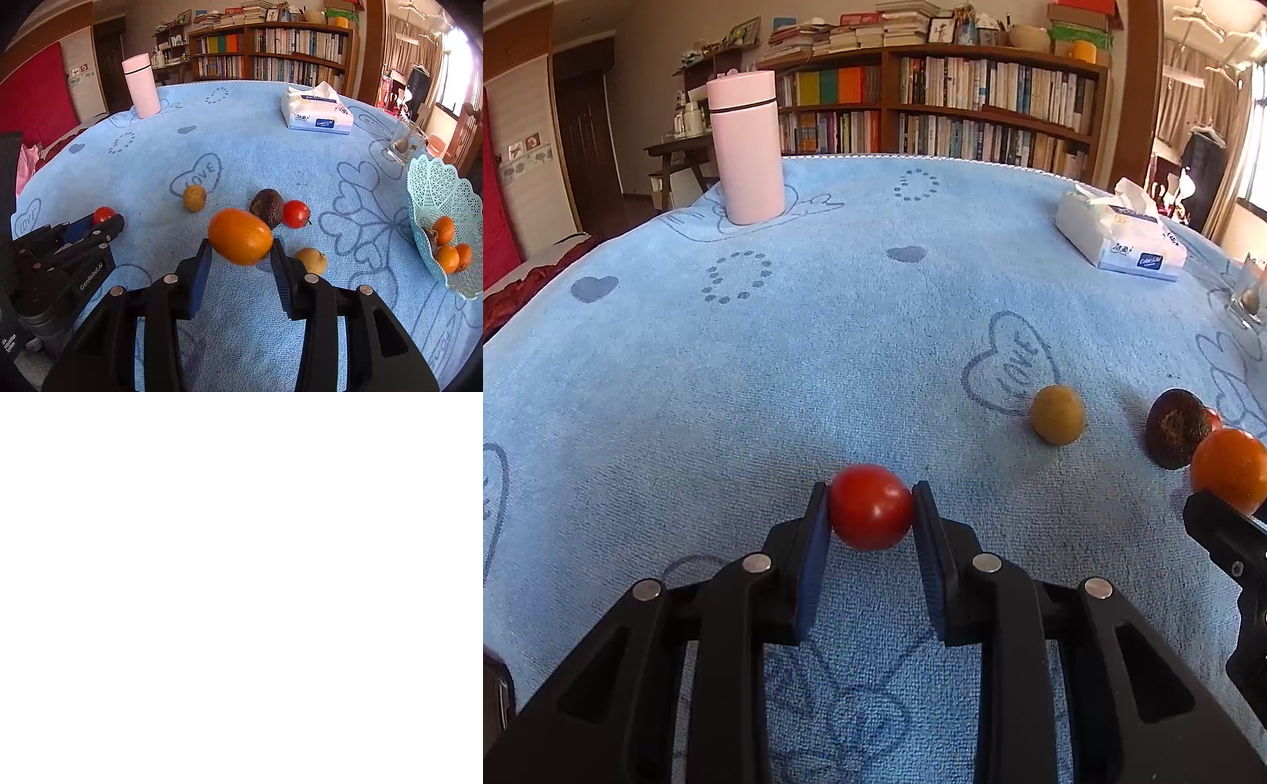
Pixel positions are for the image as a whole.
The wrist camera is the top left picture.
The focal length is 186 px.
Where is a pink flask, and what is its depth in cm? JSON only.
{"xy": [142, 85], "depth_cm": 32.0}
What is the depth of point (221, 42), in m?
1.309
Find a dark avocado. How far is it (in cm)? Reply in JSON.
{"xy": [266, 207], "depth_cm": 15.6}
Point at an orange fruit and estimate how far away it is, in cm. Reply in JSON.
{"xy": [240, 237], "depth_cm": 10.2}
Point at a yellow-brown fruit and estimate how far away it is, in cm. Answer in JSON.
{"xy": [194, 198], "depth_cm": 17.9}
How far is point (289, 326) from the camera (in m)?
0.113
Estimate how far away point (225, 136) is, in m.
0.280
